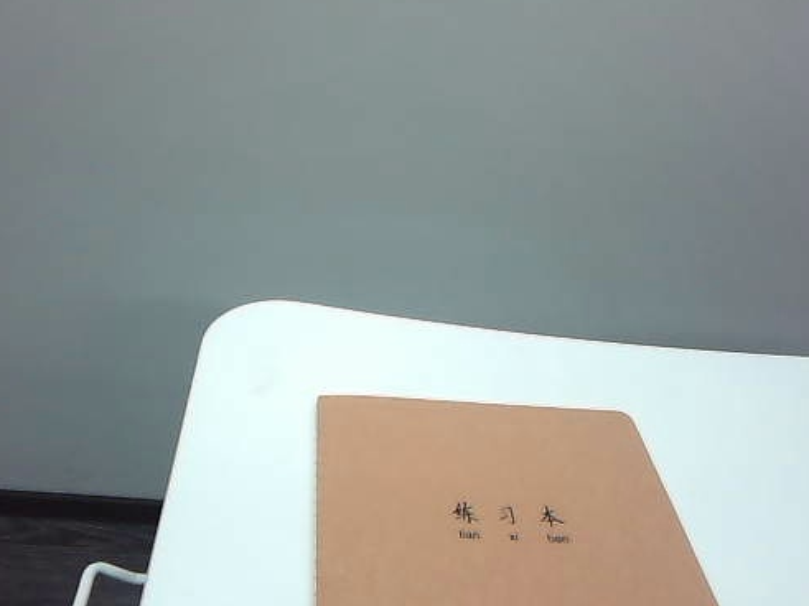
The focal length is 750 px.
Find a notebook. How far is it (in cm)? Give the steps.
Position in the image: (511, 588)
Opposite edges: (317, 568), (699, 568)
Span in the image = 699 - 317 = 382 px
Actual span: about 17.9 cm
Depth = focal length * actual span / span in the image = 750 * 17.9 / 382 = 35.1 cm
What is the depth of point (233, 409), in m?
0.40
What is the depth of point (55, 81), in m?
0.73
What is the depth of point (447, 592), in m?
0.32
